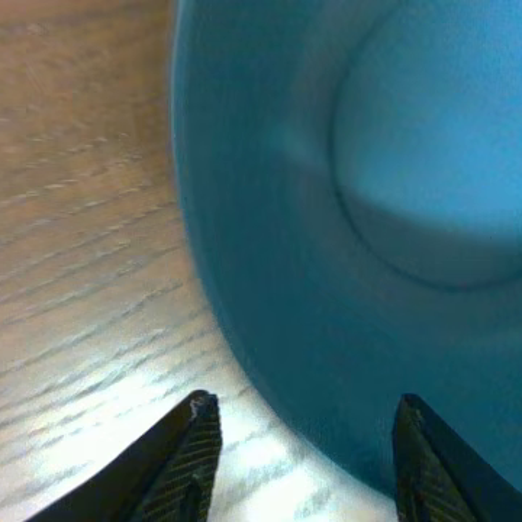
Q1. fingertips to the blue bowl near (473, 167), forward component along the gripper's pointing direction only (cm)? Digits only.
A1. 7.4

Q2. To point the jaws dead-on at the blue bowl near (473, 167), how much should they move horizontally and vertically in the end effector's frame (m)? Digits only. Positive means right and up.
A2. [+0.054, +0.036]

